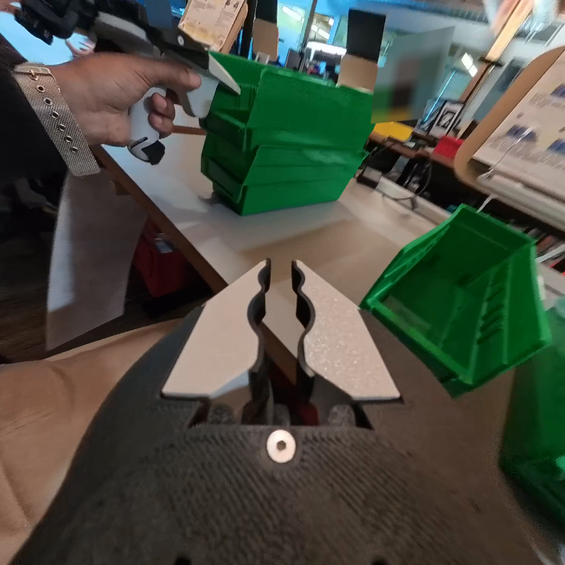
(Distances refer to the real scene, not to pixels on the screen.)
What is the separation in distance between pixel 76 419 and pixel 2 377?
0.258 feet

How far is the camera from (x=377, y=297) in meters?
0.229

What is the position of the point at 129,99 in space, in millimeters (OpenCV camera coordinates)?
(-146, -176, 227)

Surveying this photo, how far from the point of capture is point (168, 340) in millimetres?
79

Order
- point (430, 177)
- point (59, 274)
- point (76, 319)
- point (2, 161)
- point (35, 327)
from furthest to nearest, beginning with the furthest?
point (430, 177) > point (35, 327) > point (76, 319) > point (59, 274) > point (2, 161)

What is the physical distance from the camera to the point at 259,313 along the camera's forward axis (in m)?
0.107

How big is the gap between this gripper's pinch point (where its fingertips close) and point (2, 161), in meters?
0.253

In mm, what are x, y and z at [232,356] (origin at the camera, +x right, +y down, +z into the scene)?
(-16, 23, 74)

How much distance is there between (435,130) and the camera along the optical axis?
7.703 feet

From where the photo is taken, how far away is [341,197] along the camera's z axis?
1.785 ft

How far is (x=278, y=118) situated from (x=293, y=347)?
0.830 ft

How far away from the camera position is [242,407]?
0.240 ft

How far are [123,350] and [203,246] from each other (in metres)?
0.157

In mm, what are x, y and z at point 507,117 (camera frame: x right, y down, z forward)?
(387, -283, 407)

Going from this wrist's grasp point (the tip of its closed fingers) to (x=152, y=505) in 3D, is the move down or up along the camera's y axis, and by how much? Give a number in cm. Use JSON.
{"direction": "down", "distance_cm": 5.4}

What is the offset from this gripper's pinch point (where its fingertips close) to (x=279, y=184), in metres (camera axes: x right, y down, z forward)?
(-0.005, -0.131, 0.200)

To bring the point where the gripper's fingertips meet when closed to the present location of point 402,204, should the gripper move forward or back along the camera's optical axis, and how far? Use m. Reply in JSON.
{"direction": "forward", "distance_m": 0.496}

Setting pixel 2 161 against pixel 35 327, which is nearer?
pixel 2 161

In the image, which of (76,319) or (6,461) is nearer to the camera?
(6,461)

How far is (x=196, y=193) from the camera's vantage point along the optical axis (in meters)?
0.363

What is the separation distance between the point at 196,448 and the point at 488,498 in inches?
2.30

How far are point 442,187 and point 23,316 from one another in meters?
2.630

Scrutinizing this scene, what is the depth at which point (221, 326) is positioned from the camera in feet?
0.280

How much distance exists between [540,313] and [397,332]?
9.5 cm

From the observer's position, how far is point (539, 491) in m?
0.163

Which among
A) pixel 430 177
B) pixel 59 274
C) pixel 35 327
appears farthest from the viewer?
pixel 430 177

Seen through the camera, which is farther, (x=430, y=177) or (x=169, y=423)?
(x=430, y=177)
